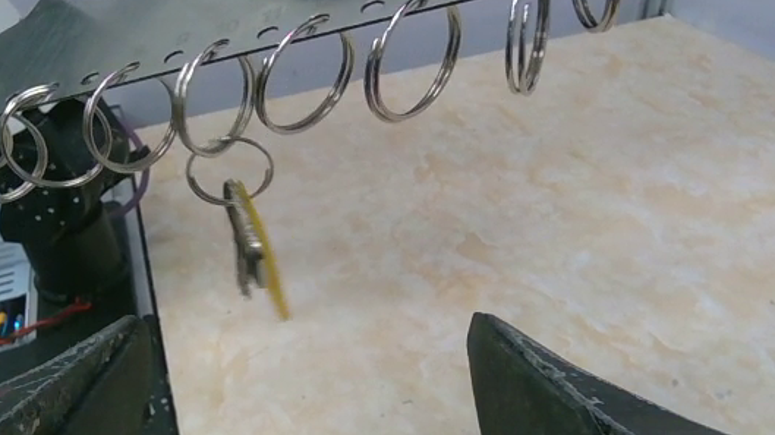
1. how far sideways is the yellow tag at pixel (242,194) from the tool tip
Left by 71 mm.
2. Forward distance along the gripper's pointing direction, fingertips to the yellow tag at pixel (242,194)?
321 mm.
